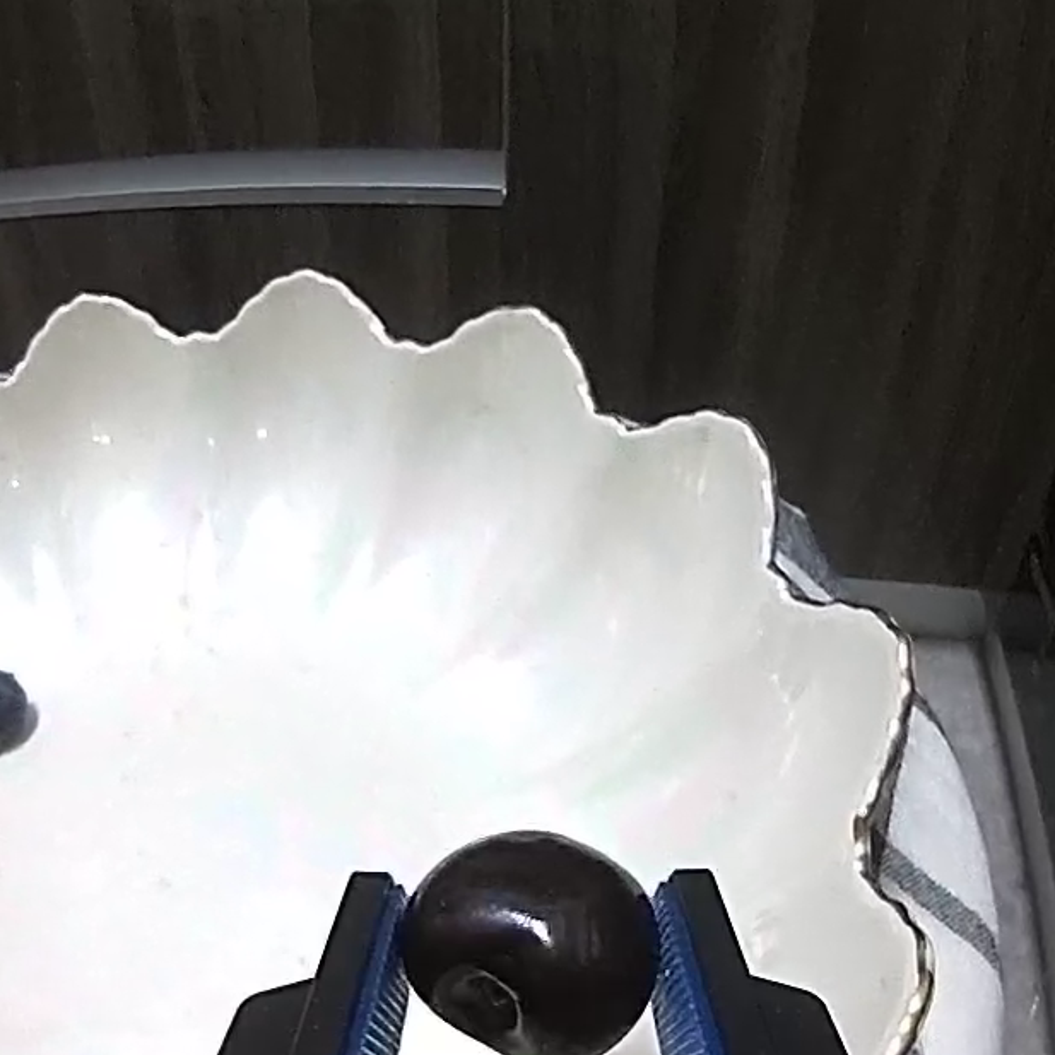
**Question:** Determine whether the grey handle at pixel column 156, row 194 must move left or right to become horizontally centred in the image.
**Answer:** Right

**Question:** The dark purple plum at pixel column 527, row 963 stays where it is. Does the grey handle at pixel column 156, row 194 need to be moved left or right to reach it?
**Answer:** Right

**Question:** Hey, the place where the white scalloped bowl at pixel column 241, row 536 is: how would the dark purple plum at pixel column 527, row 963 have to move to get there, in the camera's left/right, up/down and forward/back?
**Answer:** Left 7.4cm, up 5.8cm and forward 16.1cm

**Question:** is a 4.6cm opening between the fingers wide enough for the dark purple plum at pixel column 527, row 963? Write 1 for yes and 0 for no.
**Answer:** 1

